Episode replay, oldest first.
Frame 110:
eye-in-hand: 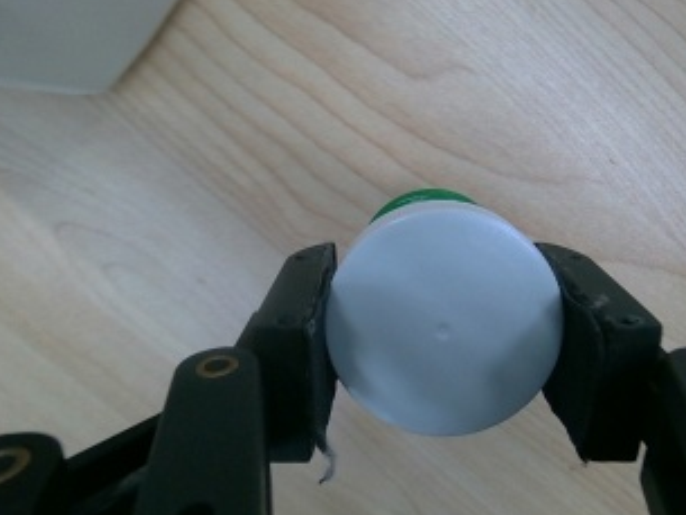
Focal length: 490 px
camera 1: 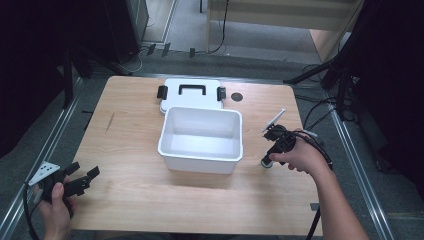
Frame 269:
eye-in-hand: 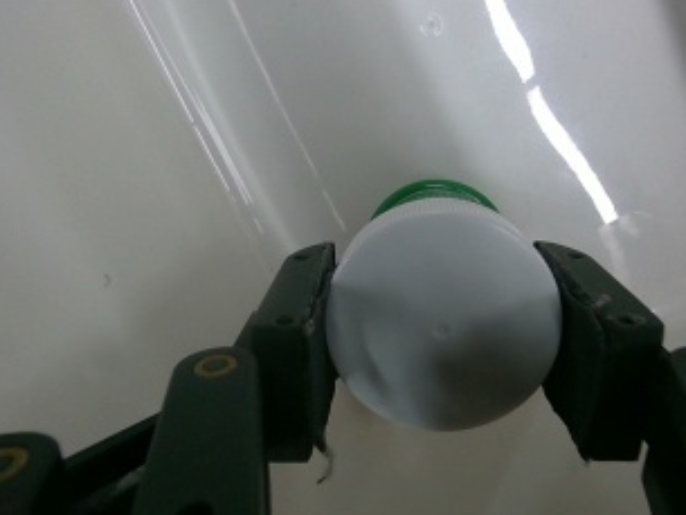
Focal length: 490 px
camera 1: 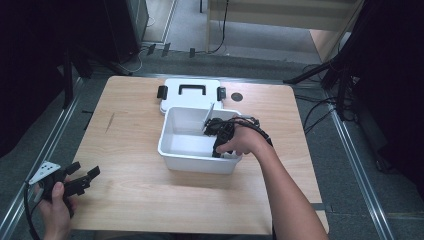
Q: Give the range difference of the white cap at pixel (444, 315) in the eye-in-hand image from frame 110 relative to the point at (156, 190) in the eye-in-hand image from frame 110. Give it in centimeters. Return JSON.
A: {"estimate_cm": -9.5}
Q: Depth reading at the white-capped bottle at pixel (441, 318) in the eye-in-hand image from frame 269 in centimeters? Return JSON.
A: {"estimate_cm": 8.0}
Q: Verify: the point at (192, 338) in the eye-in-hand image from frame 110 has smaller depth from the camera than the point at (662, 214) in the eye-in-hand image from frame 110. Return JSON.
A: {"estimate": false}
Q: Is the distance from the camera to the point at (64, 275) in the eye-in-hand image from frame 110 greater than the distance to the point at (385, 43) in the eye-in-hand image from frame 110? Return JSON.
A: {"estimate": true}
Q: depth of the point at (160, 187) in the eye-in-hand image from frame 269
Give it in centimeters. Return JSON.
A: {"estimate_cm": 14.3}
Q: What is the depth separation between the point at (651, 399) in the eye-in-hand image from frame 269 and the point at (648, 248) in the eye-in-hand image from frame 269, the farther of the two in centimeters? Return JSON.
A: {"estimate_cm": 6.6}
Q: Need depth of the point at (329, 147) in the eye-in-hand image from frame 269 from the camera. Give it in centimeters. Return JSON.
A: {"estimate_cm": 14.4}
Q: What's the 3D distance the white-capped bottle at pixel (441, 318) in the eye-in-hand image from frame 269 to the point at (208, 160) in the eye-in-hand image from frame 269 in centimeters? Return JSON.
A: {"estimate_cm": 10.0}
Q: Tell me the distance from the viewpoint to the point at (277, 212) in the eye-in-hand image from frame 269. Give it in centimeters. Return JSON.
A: {"estimate_cm": 15.2}
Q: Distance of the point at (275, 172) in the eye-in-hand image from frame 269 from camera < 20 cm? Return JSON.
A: {"estimate": true}
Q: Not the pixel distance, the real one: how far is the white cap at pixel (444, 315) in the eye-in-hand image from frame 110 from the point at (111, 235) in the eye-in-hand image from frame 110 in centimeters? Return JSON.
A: {"estimate_cm": 14.1}
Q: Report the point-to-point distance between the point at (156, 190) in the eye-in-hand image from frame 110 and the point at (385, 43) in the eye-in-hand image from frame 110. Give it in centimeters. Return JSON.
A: {"estimate_cm": 9.0}
